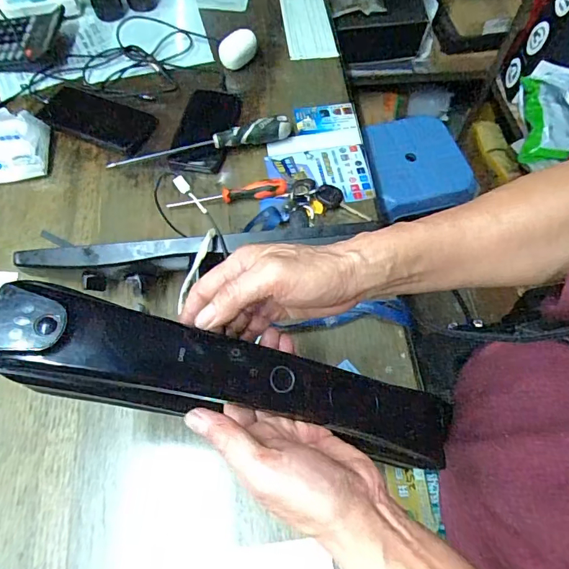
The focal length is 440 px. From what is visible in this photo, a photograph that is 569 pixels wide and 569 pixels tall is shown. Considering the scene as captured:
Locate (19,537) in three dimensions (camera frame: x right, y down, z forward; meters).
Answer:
(-0.259, 0.247, 0.434)

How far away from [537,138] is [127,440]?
1.073 meters

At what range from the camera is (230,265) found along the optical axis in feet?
1.077

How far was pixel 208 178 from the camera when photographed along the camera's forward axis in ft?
2.032

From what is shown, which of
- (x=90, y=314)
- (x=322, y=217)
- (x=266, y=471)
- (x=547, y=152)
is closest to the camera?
(x=266, y=471)

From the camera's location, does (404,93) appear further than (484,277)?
Yes

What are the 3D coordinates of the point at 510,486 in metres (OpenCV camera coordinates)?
(0.143, 0.128, 0.289)

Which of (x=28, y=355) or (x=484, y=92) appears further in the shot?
(x=484, y=92)

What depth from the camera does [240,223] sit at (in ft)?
1.948

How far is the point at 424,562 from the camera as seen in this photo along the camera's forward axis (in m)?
0.255

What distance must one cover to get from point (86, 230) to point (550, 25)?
3.616 feet

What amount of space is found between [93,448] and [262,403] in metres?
0.249

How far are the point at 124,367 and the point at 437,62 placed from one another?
112.9 cm

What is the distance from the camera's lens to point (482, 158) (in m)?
1.287

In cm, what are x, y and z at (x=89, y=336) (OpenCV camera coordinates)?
(-13.1, 3.5, 29.6)

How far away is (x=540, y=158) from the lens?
1044mm

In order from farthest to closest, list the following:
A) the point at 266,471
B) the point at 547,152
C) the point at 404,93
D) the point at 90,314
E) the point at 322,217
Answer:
1. the point at 404,93
2. the point at 547,152
3. the point at 322,217
4. the point at 90,314
5. the point at 266,471

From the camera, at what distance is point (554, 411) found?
27.1 cm

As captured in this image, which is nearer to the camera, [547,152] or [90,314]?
[90,314]

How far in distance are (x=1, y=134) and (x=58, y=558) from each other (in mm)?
533

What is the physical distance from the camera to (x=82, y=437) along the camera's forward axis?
1.546 ft

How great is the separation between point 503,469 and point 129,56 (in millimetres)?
767

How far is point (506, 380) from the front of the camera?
0.340m
